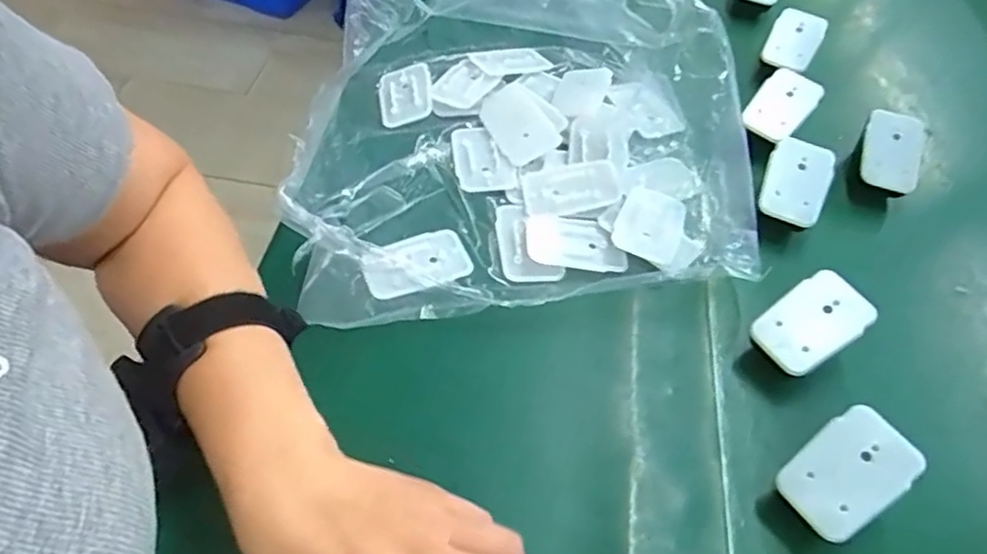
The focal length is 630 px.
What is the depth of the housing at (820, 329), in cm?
38.0
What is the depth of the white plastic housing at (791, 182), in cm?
45.7
